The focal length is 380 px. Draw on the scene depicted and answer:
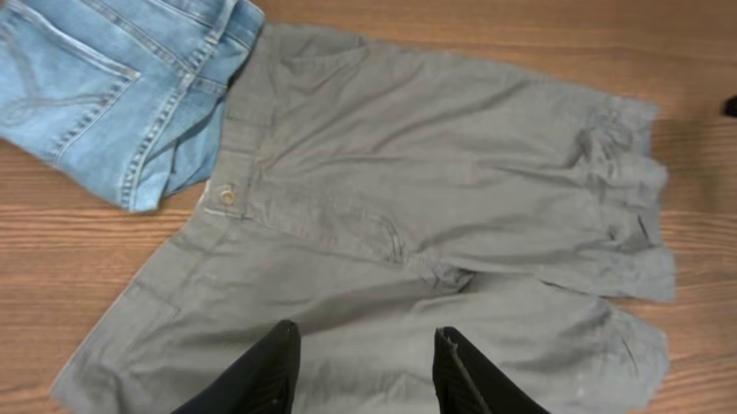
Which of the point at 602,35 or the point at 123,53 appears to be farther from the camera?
the point at 602,35

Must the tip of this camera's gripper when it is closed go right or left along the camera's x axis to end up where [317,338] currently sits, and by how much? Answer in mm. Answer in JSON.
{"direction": "left", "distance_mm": 51}

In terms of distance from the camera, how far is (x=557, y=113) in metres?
0.46

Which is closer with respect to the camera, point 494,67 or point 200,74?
point 200,74

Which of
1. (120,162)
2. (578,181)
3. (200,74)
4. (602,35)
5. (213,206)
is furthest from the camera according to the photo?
(602,35)

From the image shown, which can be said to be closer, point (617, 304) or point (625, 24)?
point (617, 304)

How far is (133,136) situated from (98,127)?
0.03 metres

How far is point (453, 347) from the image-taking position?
0.259ft

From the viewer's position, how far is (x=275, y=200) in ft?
1.30

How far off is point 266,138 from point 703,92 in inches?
22.19

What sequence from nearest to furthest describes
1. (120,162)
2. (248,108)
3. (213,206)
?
(120,162)
(213,206)
(248,108)

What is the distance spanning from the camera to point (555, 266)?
1.367ft

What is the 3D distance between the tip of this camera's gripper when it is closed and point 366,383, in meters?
0.31

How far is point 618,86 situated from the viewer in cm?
47.6

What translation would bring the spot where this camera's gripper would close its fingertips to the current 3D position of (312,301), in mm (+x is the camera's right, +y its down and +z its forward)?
(-56, 62, 285)

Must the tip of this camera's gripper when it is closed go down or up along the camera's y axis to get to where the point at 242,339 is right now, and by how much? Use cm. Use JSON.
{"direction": "down", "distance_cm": 9.6}

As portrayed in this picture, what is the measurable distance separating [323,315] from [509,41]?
1.317 ft

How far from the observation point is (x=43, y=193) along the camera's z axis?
372 millimetres

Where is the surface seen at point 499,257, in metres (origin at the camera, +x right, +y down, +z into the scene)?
(0.143, 0.054, 0.412)

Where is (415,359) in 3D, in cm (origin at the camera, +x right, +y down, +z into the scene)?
(4.7, 15.5, 38.0)

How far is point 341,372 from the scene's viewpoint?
37.0 cm

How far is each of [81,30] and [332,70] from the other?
0.800ft

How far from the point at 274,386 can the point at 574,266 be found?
0.43 m

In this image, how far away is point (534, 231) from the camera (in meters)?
0.42

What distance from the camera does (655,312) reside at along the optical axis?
42.0 cm

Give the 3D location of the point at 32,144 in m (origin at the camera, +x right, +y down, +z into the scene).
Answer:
(-0.300, -0.057, 0.330)

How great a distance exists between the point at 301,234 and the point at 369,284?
0.290 feet
